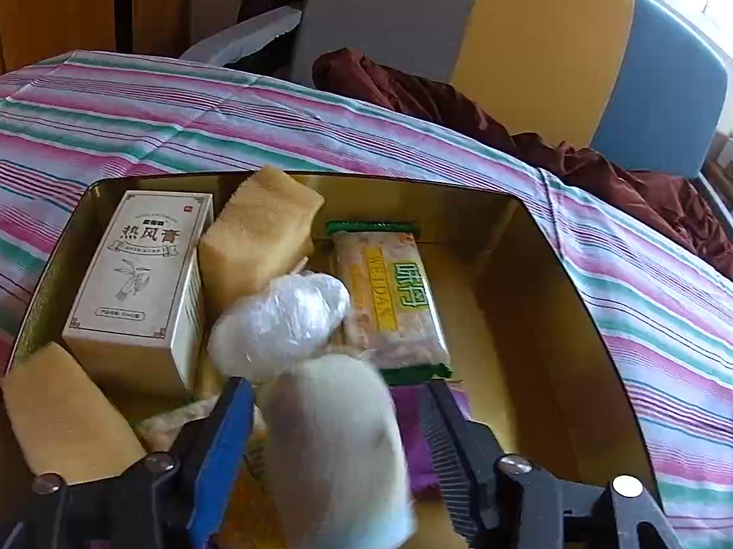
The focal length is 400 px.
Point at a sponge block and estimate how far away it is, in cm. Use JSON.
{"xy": [259, 236], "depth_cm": 18.0}
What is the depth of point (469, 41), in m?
0.727
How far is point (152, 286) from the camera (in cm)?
15.5
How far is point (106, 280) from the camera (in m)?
0.153
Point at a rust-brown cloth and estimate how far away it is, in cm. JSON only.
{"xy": [668, 204], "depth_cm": 47.1}
